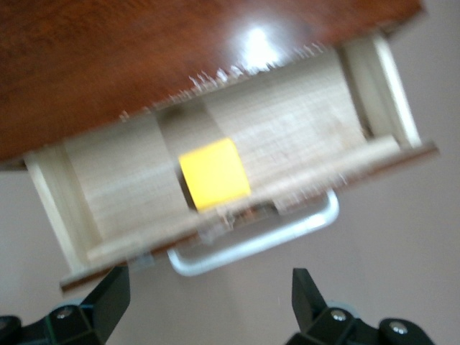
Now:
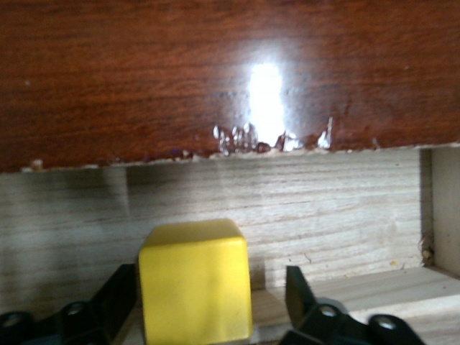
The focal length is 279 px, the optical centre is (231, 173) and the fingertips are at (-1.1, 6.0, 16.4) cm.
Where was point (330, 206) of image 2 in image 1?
[289, 117]
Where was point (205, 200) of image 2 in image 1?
[209, 134]
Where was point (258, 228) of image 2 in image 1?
[247, 143]
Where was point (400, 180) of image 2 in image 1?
[332, 88]
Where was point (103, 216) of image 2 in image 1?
[155, 160]
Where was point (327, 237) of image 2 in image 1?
[293, 137]
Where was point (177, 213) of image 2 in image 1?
[196, 146]
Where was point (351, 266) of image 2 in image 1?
[314, 152]
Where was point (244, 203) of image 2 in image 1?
[233, 130]
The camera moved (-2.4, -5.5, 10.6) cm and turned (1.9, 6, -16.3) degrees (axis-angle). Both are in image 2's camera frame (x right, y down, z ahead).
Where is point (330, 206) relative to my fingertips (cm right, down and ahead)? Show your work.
Match in image 1: (289, 117)
Lens distortion: small
With the camera's turn undone = (289, 117) rotated by (-1.9, -6, 16.3) degrees = (271, 141)
Disparity in y = 141 − 206 = -65 px
Pixels from centre = 141 − 173 = -32 px
Depth = (focal length × move down − pixels from centre × move ahead) / disparity = (279 × (-5.5) − (-32) × 10.6) / (-65) = (-1534.5 − (-339.2)) / (-65) = -1195.3 / (-65) = 18.4 cm
Right of the camera = (x − centre x) × depth / focal length = (330 − 231) × 18.4 / 279 = 6.5 cm
Down from the camera = (y − centre y) × depth / focal length = (206 − 173) × 18.4 / 279 = 2.2 cm
From the fingertips = (right, down, depth) − fingertips = (6.5, 2.2, 18.4) − (-1.1, 6.0, 16.4) = (7.6, -3.8, 2.0) cm
Between the fingers? no
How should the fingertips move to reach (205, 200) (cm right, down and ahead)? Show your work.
Match in image 1: (209, 134)
Lens distortion: small
With the camera's turn undone = (209, 134) rotated by (-1.9, -6, 16.3) degrees = (190, 134)
Disparity in y = 134 − 200 = -66 px
Pixels from centre = 134 − 173 = -39 px
Depth = (focal length × move down − pixels from centre × move ahead) / disparity = (279 × (-5.5) − (-39) × 10.6) / (-66) = (-1534.5 − (-413.4)) / (-66) = -1121.1 / (-66) = 17.0 cm
Right of the camera = (x − centre x) × depth / focal length = (205 − 231) × 17.0 / 279 = -1.6 cm
Down from the camera = (y − centre y) × depth / focal length = (200 − 173) × 17.0 / 279 = 1.6 cm
From the fingertips = (right, down, depth) − fingertips = (-1.6, 1.6, 17.0) − (-1.1, 6.0, 16.4) = (-0.5, -4.4, 0.6) cm
Between the fingers? no
